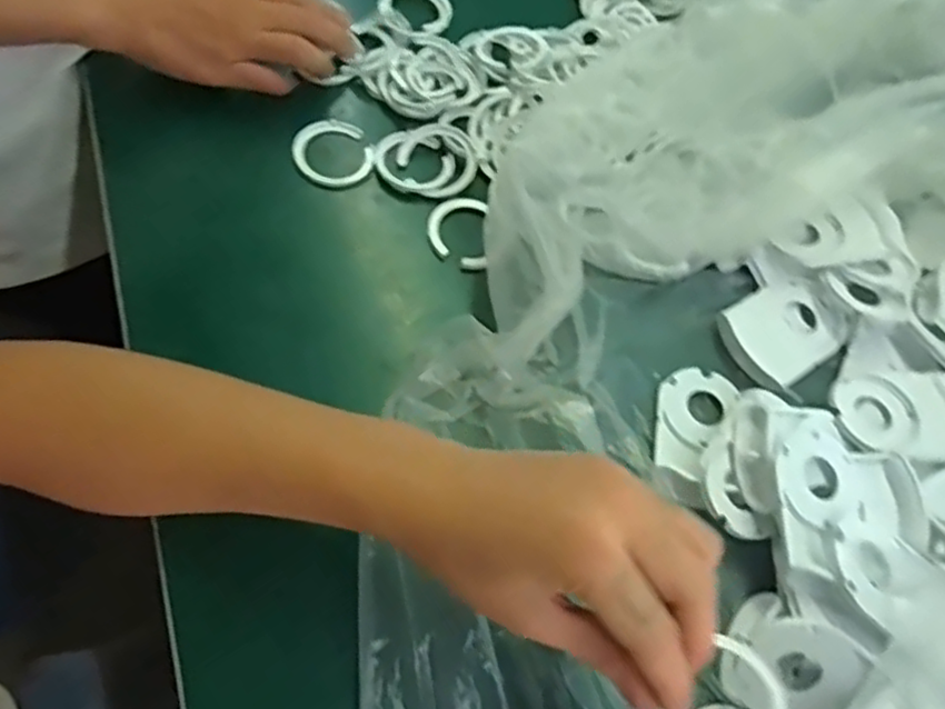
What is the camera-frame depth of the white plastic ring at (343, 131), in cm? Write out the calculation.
Edges: (291, 153), (374, 154)
Physical size across the view ~ 5.4 cm
Apparent size = sqrt((374 - 291)**2 + (154 - 153)**2) = 83 px
Focal length ~ 730 px
Distance from the camera = focal length * physical size / apparent size = 730 * 5.4 / 83 = 47.5 cm
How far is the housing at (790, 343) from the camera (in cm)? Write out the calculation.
Edges: (738, 364), (821, 302)
Physical size across the view ~ 6.6 cm
Apparent size = sqrt((821 - 738)**2 + (364 - 302)**2) = 104 px
Distance from the camera = focal length * physical size / apparent size = 730 * 6.6 / 104 = 46.3 cm
